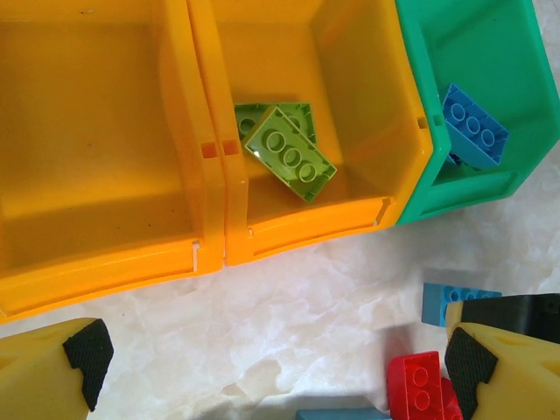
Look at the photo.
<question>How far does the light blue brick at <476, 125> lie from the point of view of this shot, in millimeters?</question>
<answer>251 mm</answer>
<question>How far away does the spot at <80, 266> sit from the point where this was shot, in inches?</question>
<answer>6.3 in</answer>
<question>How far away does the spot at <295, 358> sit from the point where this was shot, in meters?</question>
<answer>0.235 m</answer>
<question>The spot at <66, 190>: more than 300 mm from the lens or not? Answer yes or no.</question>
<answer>no</answer>
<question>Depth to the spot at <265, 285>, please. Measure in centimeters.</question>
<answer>23.5 cm</answer>
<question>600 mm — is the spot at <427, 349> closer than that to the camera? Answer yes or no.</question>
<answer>yes</answer>
